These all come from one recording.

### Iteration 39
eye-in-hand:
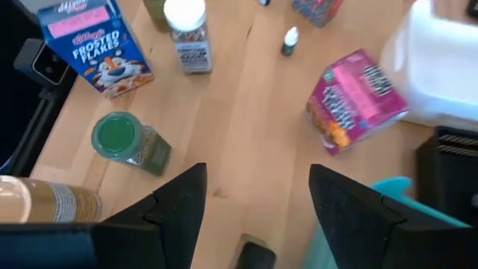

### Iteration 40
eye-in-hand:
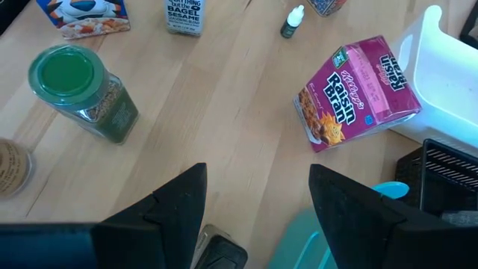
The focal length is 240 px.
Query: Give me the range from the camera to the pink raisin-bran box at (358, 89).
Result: 0.190 meters
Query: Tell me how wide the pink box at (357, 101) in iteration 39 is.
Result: 0.070 meters
